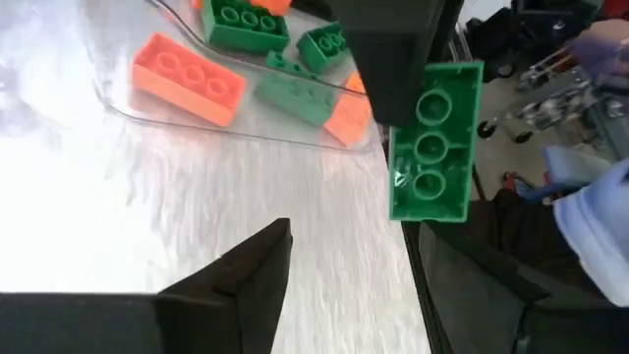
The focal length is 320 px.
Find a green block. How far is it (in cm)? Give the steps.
Pixel: (431, 143)
Opposite edges: (389, 136), (474, 144)
Apparent size = sqrt((474 - 389)**2 + (144 - 136)**2) = 85 px
Real size ~ 3.3 cm
Distance = focal length * real size / apparent size = 320 * 3.3 / 85 = 12.4 cm
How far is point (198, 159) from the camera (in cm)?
21.4
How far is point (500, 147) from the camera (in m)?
2.08
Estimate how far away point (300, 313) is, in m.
0.21
